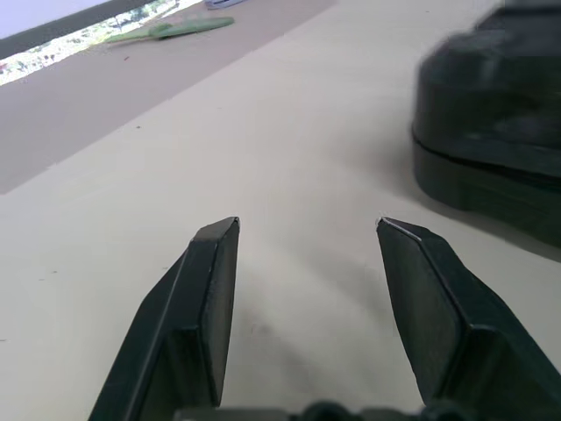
### Tell me how far into the scene pixel (229, 284) sits, measured from the camera. (in millimeters)
About 92 mm

### Estimate how far from the lens pixel (450, 279) is. (in millimeters)
About 66 mm

### Distance of pixel (532, 217) from camera < 60 mm? (yes/no)
No

### Tell me whether pixel (441, 160) is closer to the camera than pixel (206, 231). (yes/no)
No

### Pixel (169, 38) is how far from the camera? (in millimeters)
About 468 mm

### camera to pixel (127, 39) distance pls
(in millimeters)
About 518 mm

### In three-dimensional space, how far apart are pixel (450, 279) and pixel (532, 217)? (in millimeters)
About 83 mm

